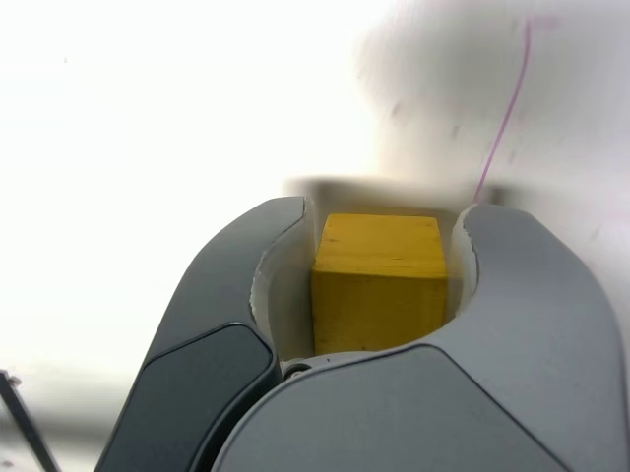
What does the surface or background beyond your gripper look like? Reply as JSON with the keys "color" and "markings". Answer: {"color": "white", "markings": "a thin pink line"}
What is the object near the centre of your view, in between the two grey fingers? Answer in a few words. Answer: A yellow cube
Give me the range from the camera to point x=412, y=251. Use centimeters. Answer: Roughly 11.9 cm
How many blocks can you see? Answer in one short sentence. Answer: There is one block.
